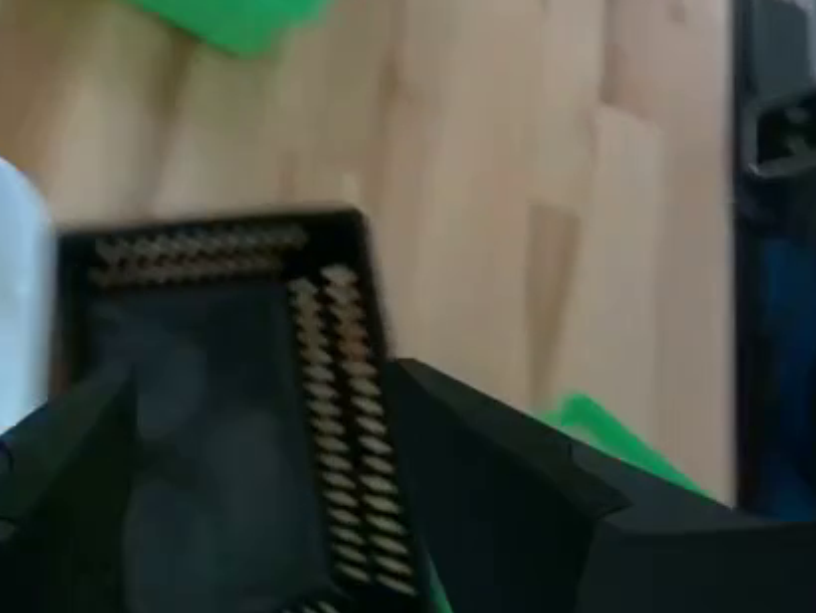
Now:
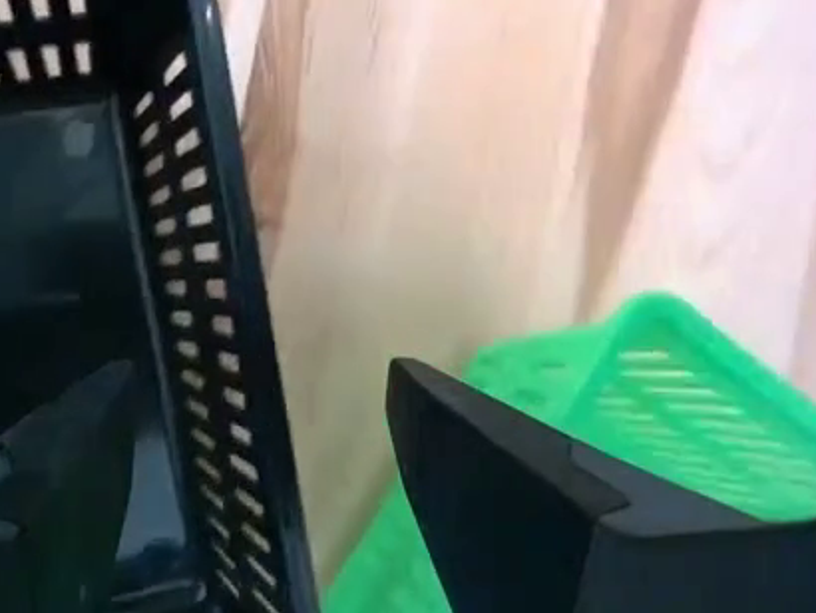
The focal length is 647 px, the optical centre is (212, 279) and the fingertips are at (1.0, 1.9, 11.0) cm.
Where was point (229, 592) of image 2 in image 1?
[357, 578]
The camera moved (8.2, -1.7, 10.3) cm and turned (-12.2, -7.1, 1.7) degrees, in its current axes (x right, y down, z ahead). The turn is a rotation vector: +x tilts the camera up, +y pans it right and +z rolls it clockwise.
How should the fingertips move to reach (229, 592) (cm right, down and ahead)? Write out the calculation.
Same point in image 1: (357, 578)
Lens distortion: small
With the camera's turn undone = (357, 578) rotated by (12.2, 7.1, -1.7) degrees = (437, 426)
Parallax in x = 437 - 229 = 208 px
Pixels from centre = 437 - 212 = 225 px
Depth = (focal length × move right - pixels from centre × move ahead) / parallax = (647 × 8.2 - 225 × 10.3) / 208 = (5305.4 - 2317.5) / 208 = 2987.9 / 208 = 14.4 cm
Right of the camera = (x - centre x) × depth / focal length = (229 - 212) × 14.4 / 647 = 0.4 cm
Down from the camera = (y - centre y) × depth / focal length = (592 - 279) × 14.4 / 647 = 7.0 cm
Offset = (right, down, depth) - fingertips = (0.4, 7.0, 14.4) - (1.0, 1.9, 11.0) = (-0.6, 5.1, 3.4) cm
Between the fingers? no
